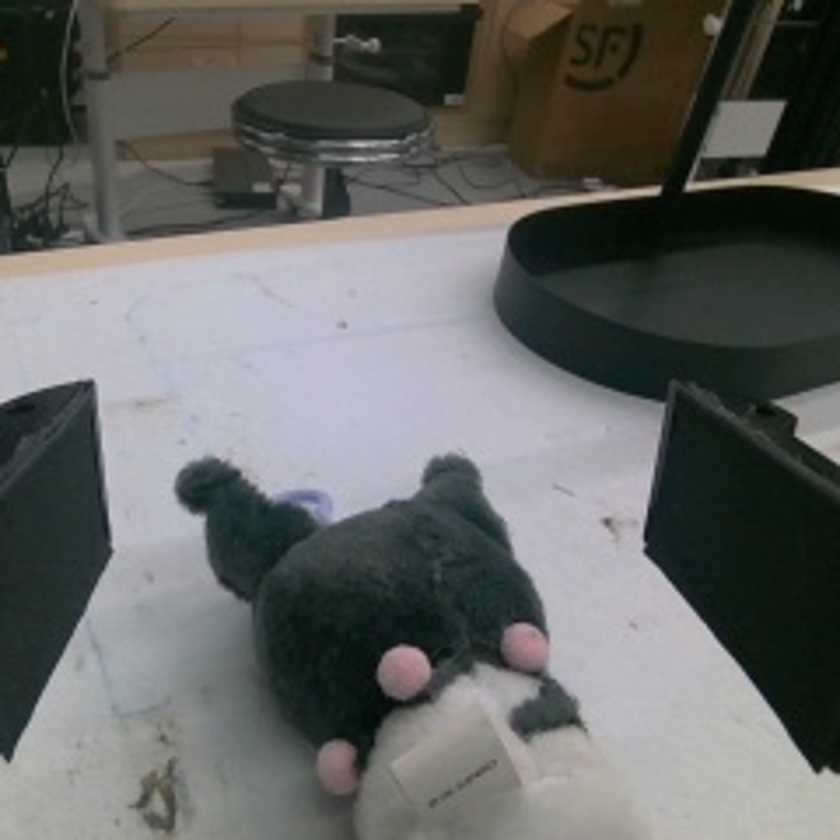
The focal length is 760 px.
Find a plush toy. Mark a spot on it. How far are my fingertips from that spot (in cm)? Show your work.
Where the fingertips would meet: pixel (376, 470), depth ≈ 11.4 cm
Plush toy: pixel (400, 638), depth ≈ 15.3 cm
Ahead = object depth − fingertip depth = 15.3 − 11.4 = 3.9 cm
Right of the fingertips ≈ 0.8 cm
Down from the fingertips ≈ 3.6 cm
Distance = √(ahead² + right² + down²) = √(3.9² + 0.8² + 3.6²) = 5.4 cm
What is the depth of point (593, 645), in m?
0.215
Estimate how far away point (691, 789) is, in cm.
18.2
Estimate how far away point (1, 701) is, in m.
0.074
